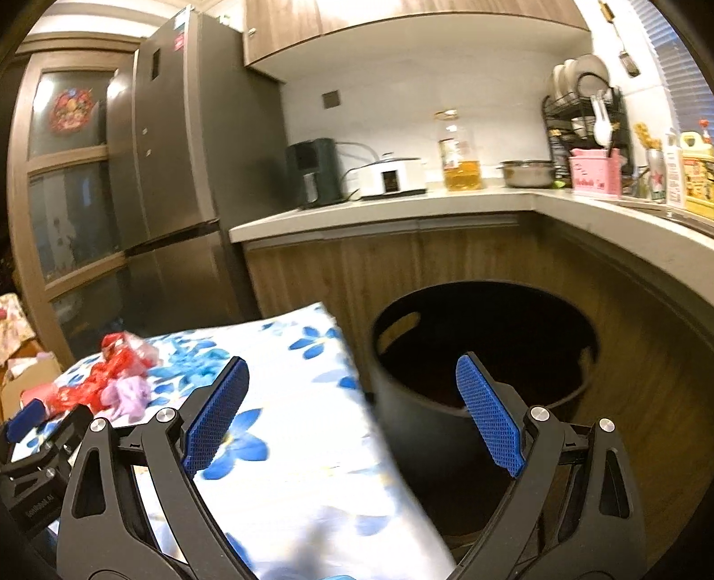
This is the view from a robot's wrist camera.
Prompt: Could you figure out which of point (x=279, y=399) and point (x=445, y=343) is farther away?
Response: point (x=445, y=343)

Prompt: Is point (x=465, y=444) out past 9 inches from the camera?
Response: no

Prompt: Can you tell me which is farther away, point (x=413, y=415) or point (x=312, y=124)?
Response: point (x=312, y=124)

Prompt: Work out how far point (x=312, y=137) is from the camera's viewpoint.
Response: 47.9 inches

Prompt: depth of point (x=140, y=350)
Response: 12.6 inches

Prompt: Compute the norm of the vector from point (x=465, y=444) to point (x=312, y=124).
Response: 56.4 inches

